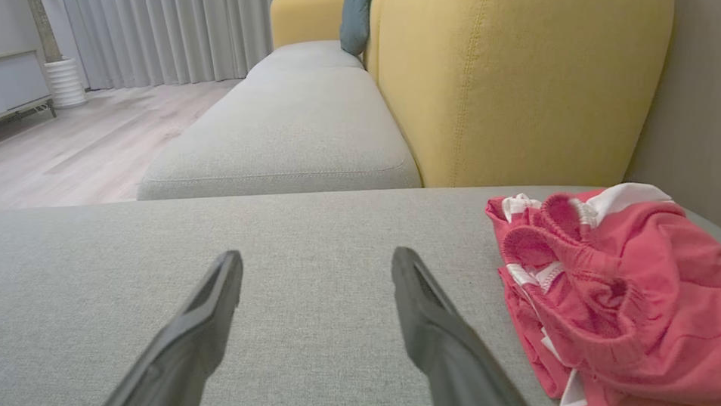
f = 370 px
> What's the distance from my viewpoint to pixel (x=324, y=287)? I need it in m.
0.318
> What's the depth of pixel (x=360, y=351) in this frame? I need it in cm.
26.3
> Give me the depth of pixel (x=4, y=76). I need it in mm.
2159
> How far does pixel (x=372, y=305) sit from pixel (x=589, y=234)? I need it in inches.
6.3
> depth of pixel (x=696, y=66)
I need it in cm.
54.4
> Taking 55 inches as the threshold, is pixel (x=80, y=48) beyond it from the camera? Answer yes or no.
Yes
